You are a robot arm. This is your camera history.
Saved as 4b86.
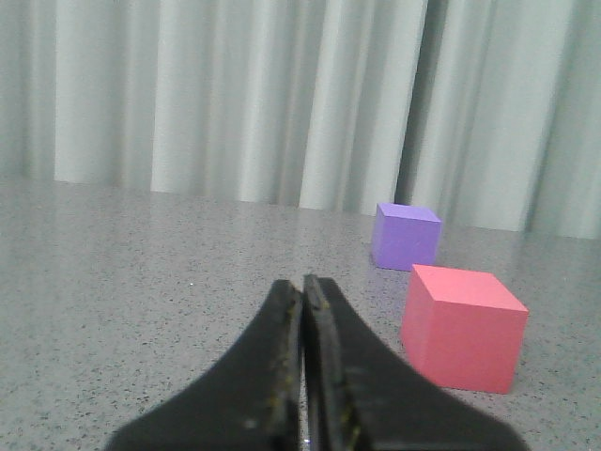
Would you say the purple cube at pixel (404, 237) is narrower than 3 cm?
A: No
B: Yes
A
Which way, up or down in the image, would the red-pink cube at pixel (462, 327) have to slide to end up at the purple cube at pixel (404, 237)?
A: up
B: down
A
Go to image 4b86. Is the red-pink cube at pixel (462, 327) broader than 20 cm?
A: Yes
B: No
B
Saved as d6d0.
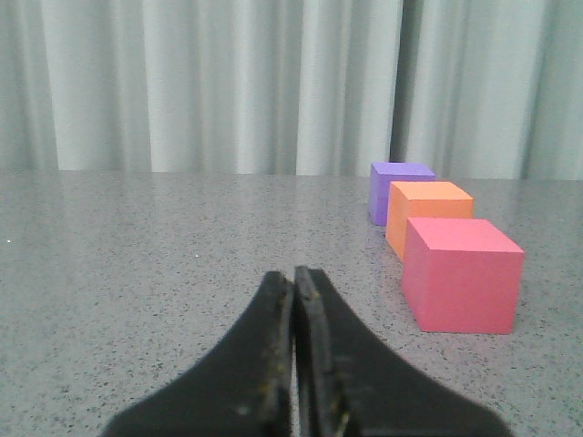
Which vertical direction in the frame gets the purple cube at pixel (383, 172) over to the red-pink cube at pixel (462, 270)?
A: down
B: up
A
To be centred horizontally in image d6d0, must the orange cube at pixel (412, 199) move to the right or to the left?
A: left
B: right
A
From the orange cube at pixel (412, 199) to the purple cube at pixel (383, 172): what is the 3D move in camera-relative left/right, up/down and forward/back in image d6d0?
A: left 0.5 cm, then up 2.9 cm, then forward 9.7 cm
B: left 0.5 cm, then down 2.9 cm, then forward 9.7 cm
A
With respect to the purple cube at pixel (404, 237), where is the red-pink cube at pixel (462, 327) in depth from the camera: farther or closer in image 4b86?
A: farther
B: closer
B
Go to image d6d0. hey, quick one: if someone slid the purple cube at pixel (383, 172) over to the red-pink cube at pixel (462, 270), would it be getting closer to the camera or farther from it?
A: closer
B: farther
A
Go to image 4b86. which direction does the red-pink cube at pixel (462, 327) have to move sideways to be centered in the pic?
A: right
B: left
B
